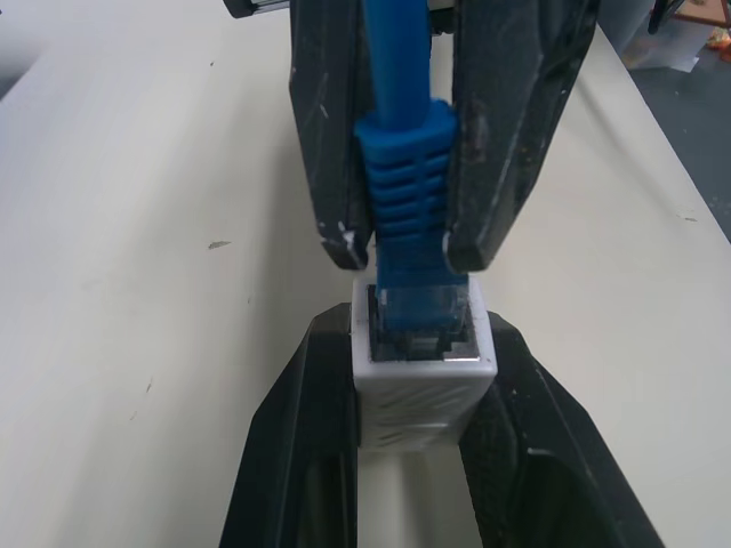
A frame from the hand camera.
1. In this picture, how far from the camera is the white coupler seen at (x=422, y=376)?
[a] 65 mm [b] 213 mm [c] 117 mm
a
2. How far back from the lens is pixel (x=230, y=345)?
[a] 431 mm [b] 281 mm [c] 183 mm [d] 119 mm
d
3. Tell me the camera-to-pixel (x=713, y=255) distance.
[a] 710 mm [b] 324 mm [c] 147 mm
c
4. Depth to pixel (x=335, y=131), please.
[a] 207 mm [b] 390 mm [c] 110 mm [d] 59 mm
d
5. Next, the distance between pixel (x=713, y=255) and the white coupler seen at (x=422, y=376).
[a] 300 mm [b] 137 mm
b
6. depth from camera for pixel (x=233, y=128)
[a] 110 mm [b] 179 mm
b
